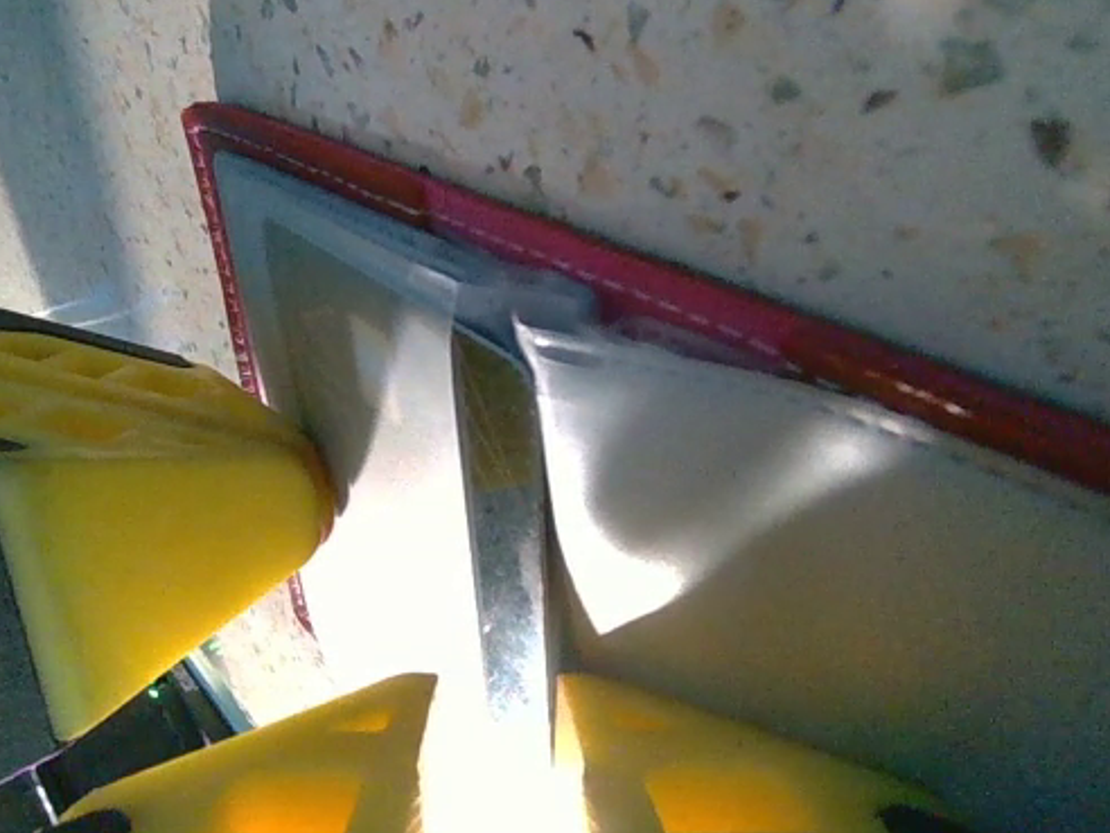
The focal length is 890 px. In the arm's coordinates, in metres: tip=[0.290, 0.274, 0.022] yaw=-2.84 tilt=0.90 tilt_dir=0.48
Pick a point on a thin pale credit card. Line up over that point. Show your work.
Thin pale credit card: pixel (511, 518)
Where the gripper would land: (551, 680)
Error right in the image ≈ -0.006 m
Error up in the image ≈ 0.020 m
Image right, in the arm's axes = (cos(yaw), sin(yaw)) = (cos(-2.84), sin(-2.84)) = (-0.955, -0.297)
Image up, in the arm's axes = (-sin(yaw), cos(yaw)) = (0.297, -0.955)
Move = error right × image right + error up × image up = -0.006 × (-0.955, -0.297) + 0.020 × (0.297, -0.955) = (0.012, -0.017) m
Target = tip + move = (0.290, 0.274) + (0.012, -0.017) = (0.302, 0.257) m
Distance to move = √(0.012² + (-0.017)²) = 0.021 m
Lined up already (within 0.02 m)? 0.021 ≥ 0.02, so no
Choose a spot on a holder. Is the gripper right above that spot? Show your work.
Holder: pixel (935, 391)
Where the gripper would land: (551, 680)
Error right in the image ≈ 0.027 m
Error up in the image ≈ 0.050 m
Image right, in the arm's axes = (cos(yaw), sin(yaw)) = (cos(-2.84), sin(-2.84)) = (-0.955, -0.297)
Image up, in the arm's axes = (-sin(yaw), cos(yaw)) = (0.297, -0.955)
Move = error right × image right + error up × image up = 0.027 × (-0.955, -0.297) + 0.050 × (0.297, -0.955) = (-0.011, -0.056) m
Target = tip + move = (0.290, 0.274) + (-0.011, -0.056) = (0.279, 0.218) m
Distance to move = √((-0.011)² + (-0.056)²) = 0.057 m
Lined up (within 0.02 m)? 0.057 ≥ 0.02, so no
